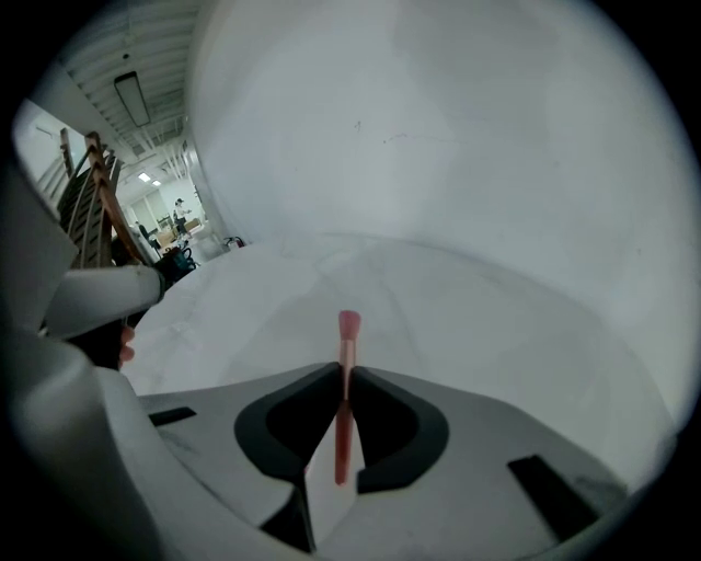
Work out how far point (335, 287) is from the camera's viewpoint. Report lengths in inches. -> about 9.0 in
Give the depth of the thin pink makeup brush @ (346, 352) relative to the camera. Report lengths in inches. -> about 4.6 in
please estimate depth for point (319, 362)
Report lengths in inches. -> about 5.9 in
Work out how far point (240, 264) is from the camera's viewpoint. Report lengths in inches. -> about 12.3 in
